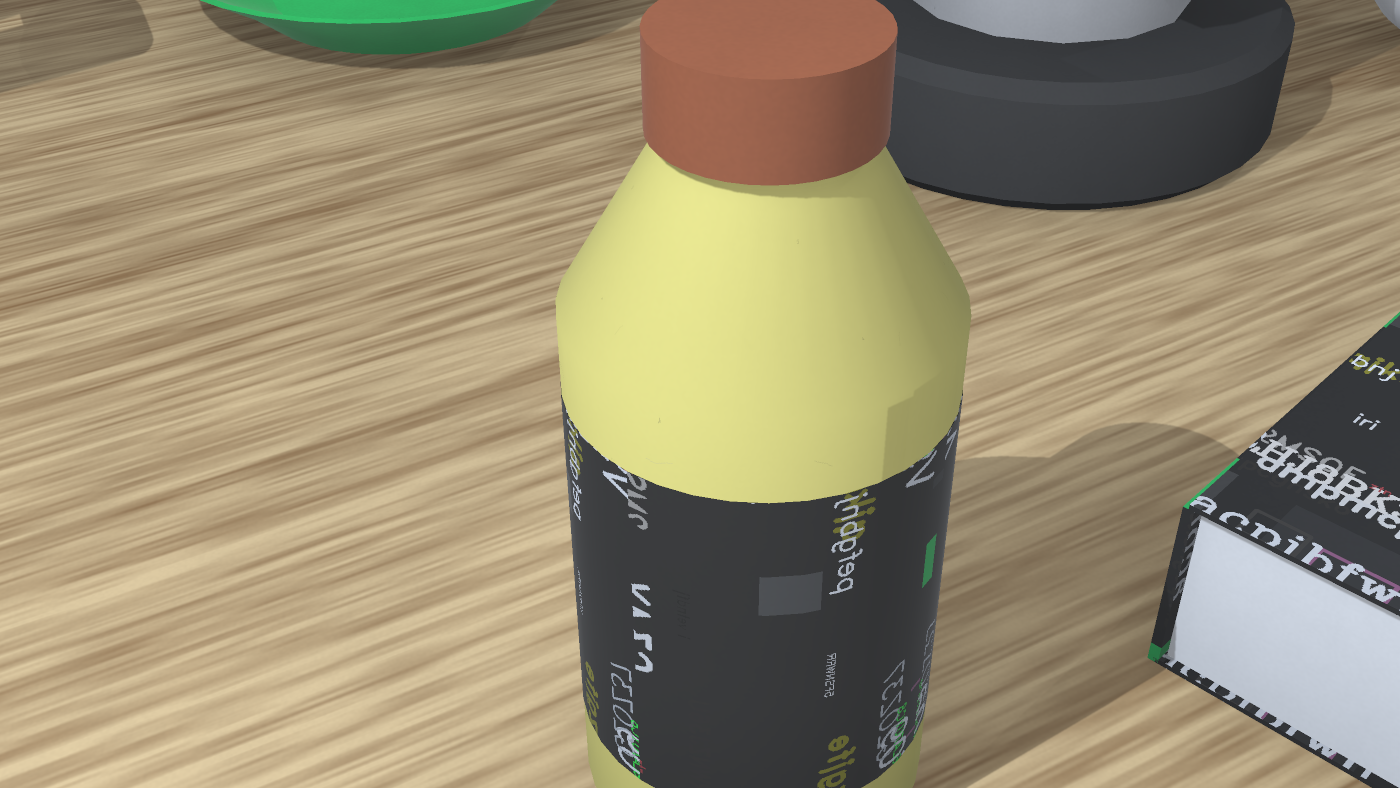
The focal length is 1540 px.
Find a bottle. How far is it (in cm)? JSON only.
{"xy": [760, 413], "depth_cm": 18.0}
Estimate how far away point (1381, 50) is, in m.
0.470
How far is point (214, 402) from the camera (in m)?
0.328
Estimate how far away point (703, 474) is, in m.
0.186
